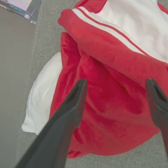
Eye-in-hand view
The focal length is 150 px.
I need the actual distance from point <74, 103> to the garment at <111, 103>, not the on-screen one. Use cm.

5.5 centimeters

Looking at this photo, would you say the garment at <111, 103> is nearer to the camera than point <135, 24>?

Yes

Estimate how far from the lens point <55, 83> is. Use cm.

21.1 centimeters

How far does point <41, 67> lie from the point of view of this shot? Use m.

0.241 meters

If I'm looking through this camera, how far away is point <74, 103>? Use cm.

8.4 centimeters

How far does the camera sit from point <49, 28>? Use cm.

24.3 centimeters

